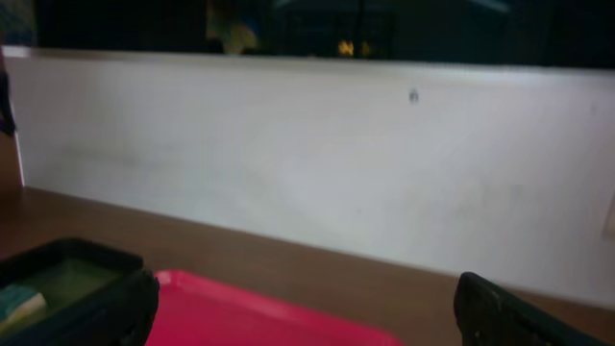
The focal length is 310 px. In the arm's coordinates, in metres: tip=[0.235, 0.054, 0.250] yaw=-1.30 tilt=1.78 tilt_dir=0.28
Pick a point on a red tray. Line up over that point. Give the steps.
Red tray: at (212, 313)
Where the gripper would land: below the image
Gap right in the image ~ -0.115 m
Gap up in the image ~ 0.309 m
Image right, in the arm's axes = (cos(yaw), sin(yaw)) = (cos(-1.30), sin(-1.30)) = (0.267, -0.964)
Image up, in the arm's axes = (-sin(yaw), cos(yaw)) = (0.964, 0.267)
Move = gap right * image right + gap up * image up = -0.115 * (0.267, -0.964) + 0.309 * (0.964, 0.267) = (0.267, 0.193) m
Goal = tip + move = (0.235, 0.054) + (0.267, 0.193) = (0.502, 0.247) m
Distance to move = sqrt(0.267**2 + 0.193**2) = 0.329 m
Lined up before the move (within 0.02 m)? 0.329 >= 0.02, so no
